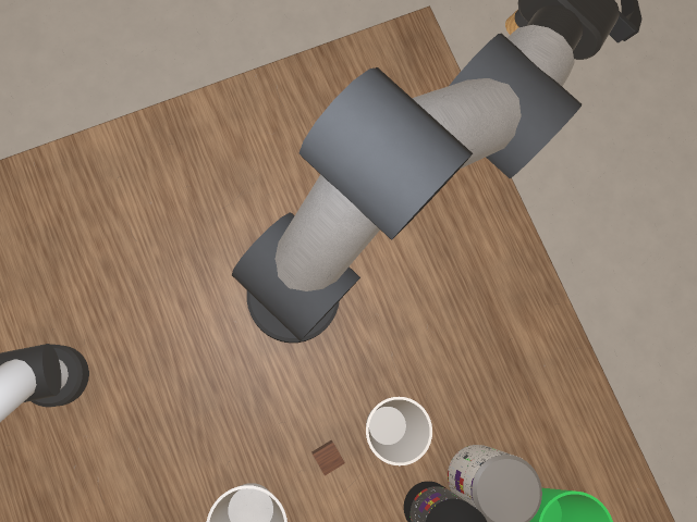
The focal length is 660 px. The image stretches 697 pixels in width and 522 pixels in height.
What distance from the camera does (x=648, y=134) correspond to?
176.6 centimetres

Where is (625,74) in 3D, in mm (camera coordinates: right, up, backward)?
(736, 497, -1790)

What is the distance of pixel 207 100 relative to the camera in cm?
84.2

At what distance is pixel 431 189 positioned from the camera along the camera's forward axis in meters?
0.436

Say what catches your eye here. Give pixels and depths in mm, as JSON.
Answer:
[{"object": "can", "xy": [496, 483], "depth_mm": 688}, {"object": "block", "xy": [328, 457], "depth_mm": 755}, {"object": "cup", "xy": [399, 431], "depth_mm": 791}]

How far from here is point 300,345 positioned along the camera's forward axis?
2.627 feet

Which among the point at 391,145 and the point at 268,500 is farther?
the point at 268,500

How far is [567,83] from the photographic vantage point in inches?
69.62

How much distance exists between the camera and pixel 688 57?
1.818 m

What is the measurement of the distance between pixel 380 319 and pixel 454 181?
204 mm

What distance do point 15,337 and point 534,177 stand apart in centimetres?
131.9

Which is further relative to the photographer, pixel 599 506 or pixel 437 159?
pixel 599 506

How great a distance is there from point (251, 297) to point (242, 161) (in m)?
0.182

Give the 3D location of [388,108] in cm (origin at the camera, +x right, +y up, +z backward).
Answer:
(2.6, 10.2, -44.3)

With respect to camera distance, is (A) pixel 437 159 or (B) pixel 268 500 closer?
(A) pixel 437 159

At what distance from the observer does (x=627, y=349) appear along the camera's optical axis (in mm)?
1659

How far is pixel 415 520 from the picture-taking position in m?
0.713

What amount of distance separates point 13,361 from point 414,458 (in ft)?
1.377
